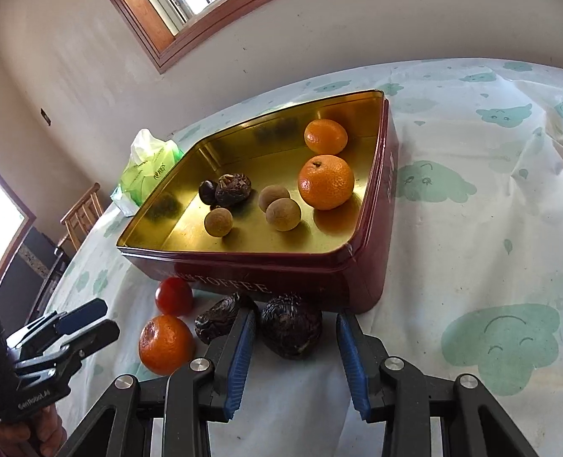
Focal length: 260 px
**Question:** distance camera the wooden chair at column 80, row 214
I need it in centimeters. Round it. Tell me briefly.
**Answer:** About 110cm.

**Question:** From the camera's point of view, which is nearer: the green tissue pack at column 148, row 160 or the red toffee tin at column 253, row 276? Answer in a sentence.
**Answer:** The red toffee tin is closest.

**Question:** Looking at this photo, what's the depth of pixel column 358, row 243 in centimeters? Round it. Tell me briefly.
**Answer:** Depth: 10cm.

